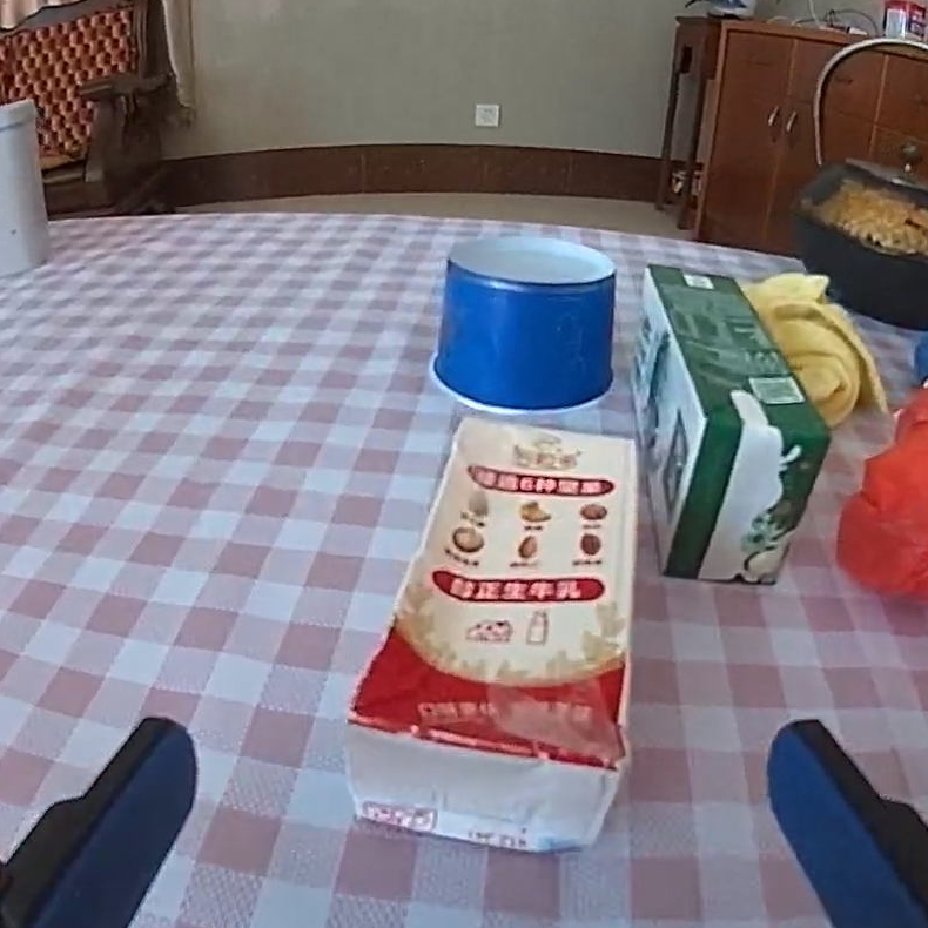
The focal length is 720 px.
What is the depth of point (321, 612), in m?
0.190
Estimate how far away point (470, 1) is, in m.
2.003
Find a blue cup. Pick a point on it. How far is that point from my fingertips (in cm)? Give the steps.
Where the fingertips would meet: at (473, 710), depth ≈ 13.1 cm
Blue cup: at (525, 335), depth ≈ 26.5 cm
Forward = object depth - fingertip depth = 26.5 - 13.1 = 13.4 cm
Right of the fingertips ≈ 1.9 cm
Down from the fingertips ≈ -10.6 cm
Distance = sqrt(forward^2 + right^2 + down^2) = sqrt(13.4^2 + 1.9^2 + (-10.6)^2) = 17.2 cm
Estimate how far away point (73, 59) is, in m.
1.736
